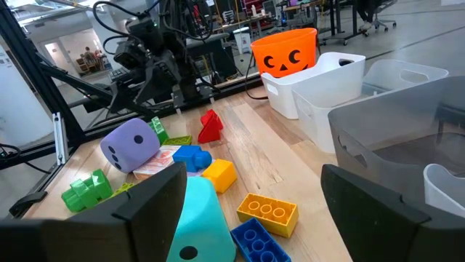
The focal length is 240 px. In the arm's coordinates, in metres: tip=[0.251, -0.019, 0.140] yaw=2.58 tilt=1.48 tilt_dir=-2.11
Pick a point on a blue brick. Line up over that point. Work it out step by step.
Blue brick: at (259, 247)
Going straight down, the gripper lands: below the image
Gap right in the image ≈ -0.020 m
Gap up in the image ≈ 0.071 m
Image right, in the arm's axes = (cos(yaw), sin(yaw)) = (cos(2.58), sin(2.58)) = (-0.846, 0.533)
Image up, in the arm's axes = (-sin(yaw), cos(yaw)) = (-0.533, -0.846)
Move = gap right · image right + gap up · image up = -0.020 · (-0.846, 0.533) + 0.071 · (-0.533, -0.846) = (-0.021, -0.071) m
New position = tip + move = (0.251, -0.019) + (-0.021, -0.071) = (0.230, -0.090) m
Length of the move = √((-0.021)² + (-0.071)²) = 0.074 m
Lined up already (within 0.02 m)? 0.074 ≥ 0.02, so no
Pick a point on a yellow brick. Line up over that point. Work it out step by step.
Yellow brick: at (220, 172)
Going straight down, the gripper lands: below the image
Gap right in the image ≈ -0.061 m
Gap up in the image ≈ 0.195 m
Image right, in the arm's axes = (cos(yaw), sin(yaw)) = (cos(2.58), sin(2.58)) = (-0.846, 0.533)
Image up, in the arm's axes = (-sin(yaw), cos(yaw)) = (-0.533, -0.846)
Move = gap right · image right + gap up · image up = -0.061 · (-0.846, 0.533) + 0.195 · (-0.533, -0.846) = (-0.052, -0.197) m
New position = tip + move = (0.251, -0.019) + (-0.052, -0.197) = (0.199, -0.216) m
Length of the move = √((-0.052)² + (-0.197)²) = 0.204 m
Lined up already (within 0.02 m)? 0.204 ≥ 0.02, so no
